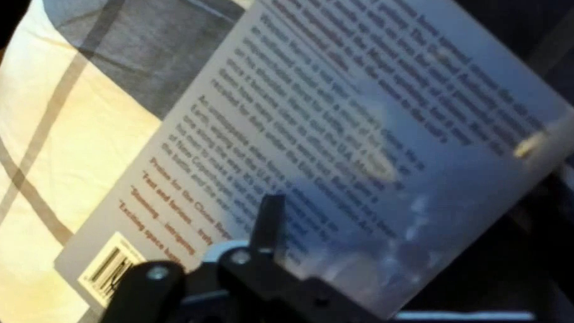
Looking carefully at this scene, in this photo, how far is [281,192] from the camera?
6.21 inches

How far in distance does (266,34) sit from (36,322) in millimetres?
203

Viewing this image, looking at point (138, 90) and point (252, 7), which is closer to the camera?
point (252, 7)

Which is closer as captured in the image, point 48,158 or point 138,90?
point 138,90

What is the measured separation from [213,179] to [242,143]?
1.8 centimetres

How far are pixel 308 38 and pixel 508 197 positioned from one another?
8.0cm

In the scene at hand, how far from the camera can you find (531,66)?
147 millimetres

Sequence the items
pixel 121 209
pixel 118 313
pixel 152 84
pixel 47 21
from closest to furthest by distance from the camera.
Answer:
pixel 118 313, pixel 121 209, pixel 152 84, pixel 47 21

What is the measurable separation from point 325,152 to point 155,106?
3.57 inches

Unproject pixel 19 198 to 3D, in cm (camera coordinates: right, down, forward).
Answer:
(-13.9, 1.9, 25.2)

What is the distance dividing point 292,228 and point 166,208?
49 mm

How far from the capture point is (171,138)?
171 mm

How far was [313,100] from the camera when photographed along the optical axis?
15.1 centimetres

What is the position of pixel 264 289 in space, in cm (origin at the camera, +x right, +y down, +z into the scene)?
(-0.5, 2.8, 10.0)

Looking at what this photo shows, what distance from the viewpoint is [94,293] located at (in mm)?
189

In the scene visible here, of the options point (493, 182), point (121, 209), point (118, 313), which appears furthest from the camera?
point (121, 209)

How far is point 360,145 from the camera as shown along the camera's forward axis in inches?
5.84

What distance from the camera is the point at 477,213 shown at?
141mm

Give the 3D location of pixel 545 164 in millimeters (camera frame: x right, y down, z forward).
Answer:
(78, 1, 134)

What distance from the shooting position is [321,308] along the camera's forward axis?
0.09 metres

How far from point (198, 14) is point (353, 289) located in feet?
0.41

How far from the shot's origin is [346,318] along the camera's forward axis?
8.6 centimetres
